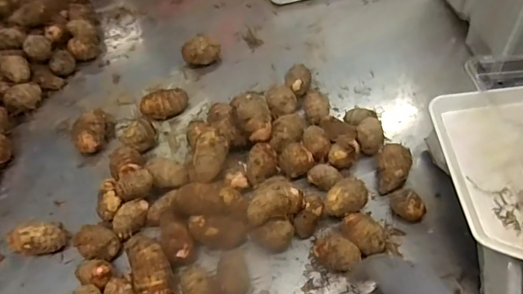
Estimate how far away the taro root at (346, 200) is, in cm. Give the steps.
Edge pixels: (324, 200), (367, 200)
True size ≈ 5.9 cm
Apparent size = 367 − 324 = 43 px
Focal length ≈ 430 px
Depth = focal length × true size / apparent size = 430 × 5.9 / 43 = 59.0 cm
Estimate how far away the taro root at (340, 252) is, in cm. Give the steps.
Edge pixels: (312, 252), (360, 252)
True size ≈ 6.1 cm
Apparent size = 360 − 312 = 48 px
Depth = focal length × true size / apparent size = 430 × 6.1 / 48 = 54.6 cm
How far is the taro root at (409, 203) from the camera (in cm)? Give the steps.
Edge pixels: (389, 205), (425, 205)
True size ≈ 4.9 cm
Apparent size = 425 − 389 = 36 px
Depth = focal length × true size / apparent size = 430 × 4.9 / 36 = 58.5 cm
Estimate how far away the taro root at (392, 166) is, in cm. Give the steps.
Edge pixels: (389, 142), (389, 193)
True size ≈ 7.2 cm
Apparent size = 193 − 142 = 51 px
Depth = focal length × true size / apparent size = 430 × 7.2 / 51 = 60.7 cm
